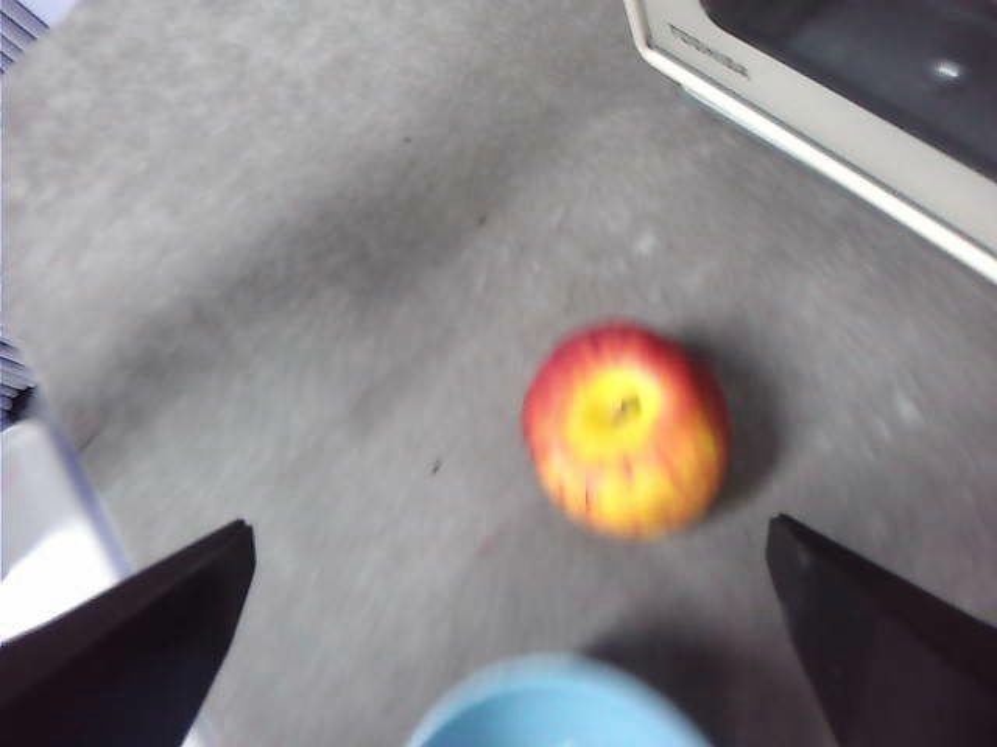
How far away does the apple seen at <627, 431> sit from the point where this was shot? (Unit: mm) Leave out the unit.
229
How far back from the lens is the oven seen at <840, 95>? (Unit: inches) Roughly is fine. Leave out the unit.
9
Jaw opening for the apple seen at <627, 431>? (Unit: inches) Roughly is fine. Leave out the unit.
3
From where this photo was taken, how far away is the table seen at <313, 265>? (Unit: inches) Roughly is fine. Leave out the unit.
15
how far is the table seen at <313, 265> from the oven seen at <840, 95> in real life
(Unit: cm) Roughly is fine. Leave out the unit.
26
